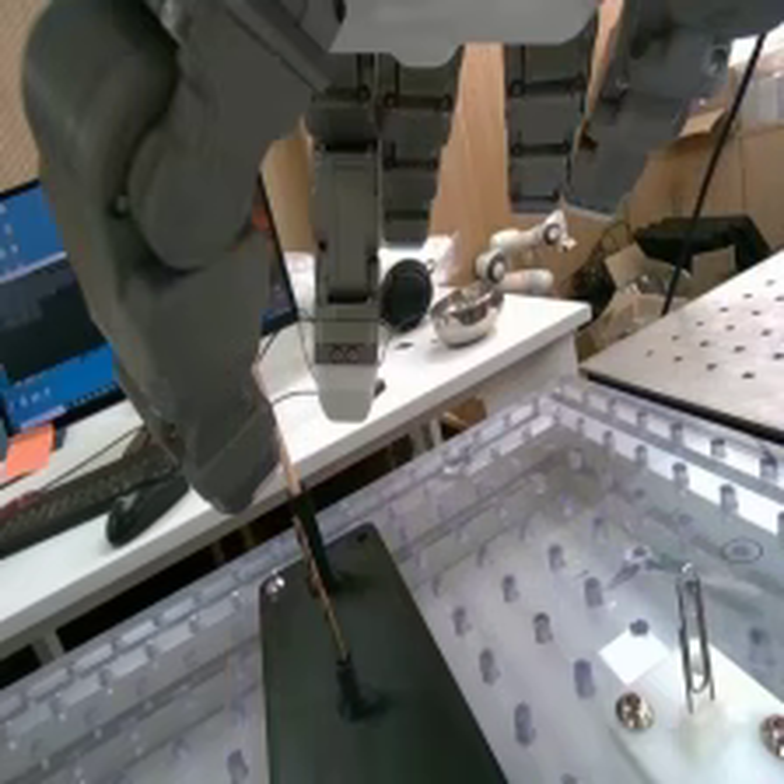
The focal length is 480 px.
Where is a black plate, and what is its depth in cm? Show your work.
Location: (376, 673)
Edge pixels: (268, 738), (436, 652)
Size in pixels = sqrt((436 - 268)^2 + (738 - 652)^2) = 189 px
Real size: about 6.7 cm
Depth = focal length * real size / size in pixels = 480 * 6.7 / 189 = 17.0 cm
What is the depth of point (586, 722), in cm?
15.3
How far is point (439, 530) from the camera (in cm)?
26.6
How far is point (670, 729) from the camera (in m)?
0.134
